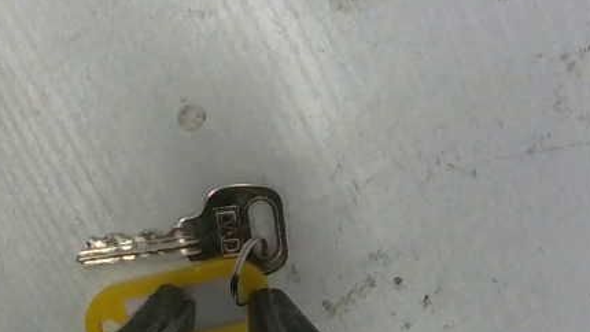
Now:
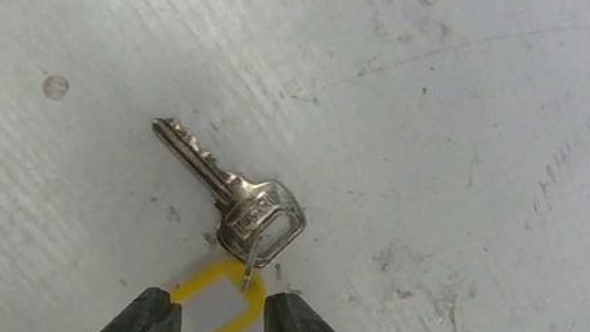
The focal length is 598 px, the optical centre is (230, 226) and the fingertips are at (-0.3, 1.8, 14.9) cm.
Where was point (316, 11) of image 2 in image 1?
[493, 75]
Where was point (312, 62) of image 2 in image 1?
[478, 130]
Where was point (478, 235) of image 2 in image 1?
out of view
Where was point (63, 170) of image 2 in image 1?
[181, 208]
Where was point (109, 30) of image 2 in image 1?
[261, 64]
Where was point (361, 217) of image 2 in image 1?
[501, 310]
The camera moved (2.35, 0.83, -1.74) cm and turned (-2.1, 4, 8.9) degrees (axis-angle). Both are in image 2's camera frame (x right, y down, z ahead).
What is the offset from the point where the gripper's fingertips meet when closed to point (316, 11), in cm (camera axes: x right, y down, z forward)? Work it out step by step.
Match in image 1: (493, 75)
Lens distortion: small
Corrected for the turn = (493, 75) rotated by (2.1, -4, -8.9) degrees = (420, 21)
Parallax in x = 420 - 316 = 104 px
Pixels from centre = 420 - 230 = 190 px
Depth = (focal length · move right - pixels from centre · move ahead) / parallax = (598 · 2.35 - 190 · (-1.74)) / 104 = (1405.3 - (-330.6)) / 104 = 1735.9 / 104 = 16.7 cm
Right of the camera = (x - centre x) · depth / focal length = (316 - 230) · 16.7 / 598 = 2.4 cm
Down from the camera = (y - centre y) · depth / focal length = (11 - 226) · 16.7 / 598 = -6.0 cm
Offset = (right, down, depth) - fingertips = (2.4, -6.0, 16.7) - (-0.3, 1.8, 14.9) = (2.7, -7.8, 1.8) cm
Between the fingers? no
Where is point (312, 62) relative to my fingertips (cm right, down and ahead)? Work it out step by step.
Match in image 1: (478, 130)
Lens distortion: small
Corrected for the turn = (478, 130) rotated by (2.1, -4, -8.9) degrees = (413, 77)
Parallax in x = 413 - 312 = 101 px
Pixels from centre = 413 - 230 = 183 px
Depth = (focal length · move right - pixels from centre · move ahead) / parallax = (598 · 2.35 - 183 · (-1.74)) / 101 = (1405.3 - (-318.42)) / 101 = 1723.72 / 101 = 17.1 cm
Right of the camera = (x - centre x) · depth / focal length = (312 - 230) · 17.1 / 598 = 2.3 cm
Down from the camera = (y - centre y) · depth / focal length = (62 - 226) · 17.1 / 598 = -4.7 cm
Offset = (right, down, depth) - fingertips = (2.3, -4.7, 17.1) - (-0.3, 1.8, 14.9) = (2.6, -6.5, 2.2) cm
Between the fingers? no
